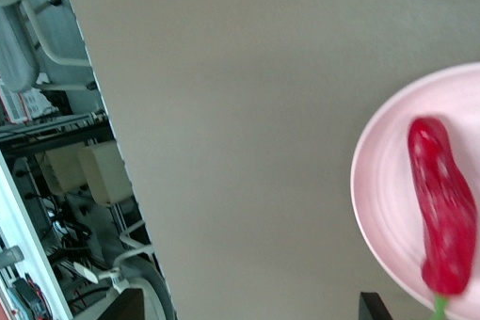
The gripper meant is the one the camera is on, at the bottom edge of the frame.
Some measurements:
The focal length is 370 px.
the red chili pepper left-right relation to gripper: right
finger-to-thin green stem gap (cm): 19
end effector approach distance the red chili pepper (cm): 9
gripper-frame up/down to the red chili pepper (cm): 4 up
